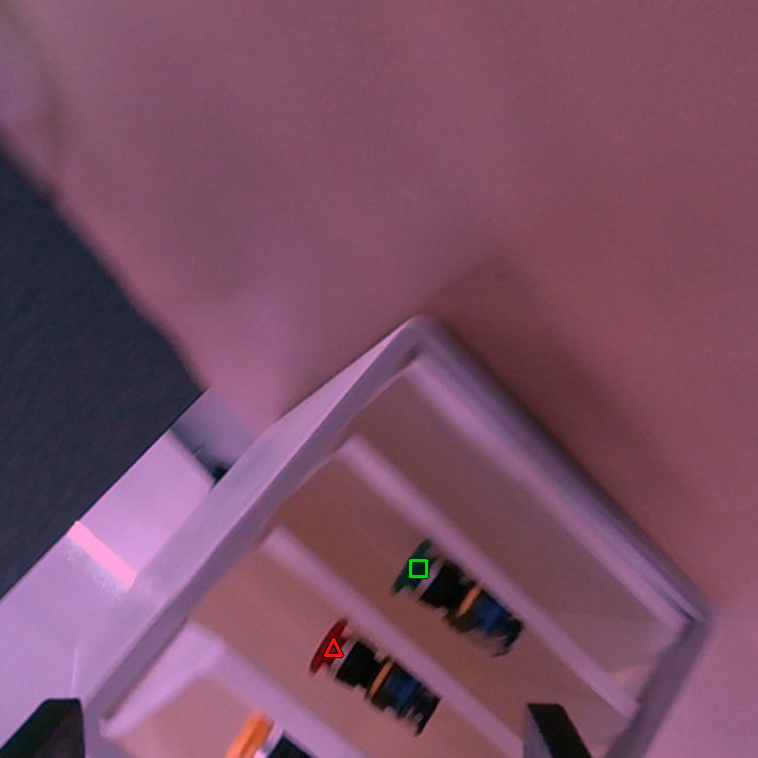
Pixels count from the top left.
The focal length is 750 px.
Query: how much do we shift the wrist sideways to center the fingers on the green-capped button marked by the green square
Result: 50 millimeters to the right
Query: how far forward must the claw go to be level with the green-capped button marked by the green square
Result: 279 millimeters
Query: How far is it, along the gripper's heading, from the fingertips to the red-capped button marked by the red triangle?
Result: 277 millimeters
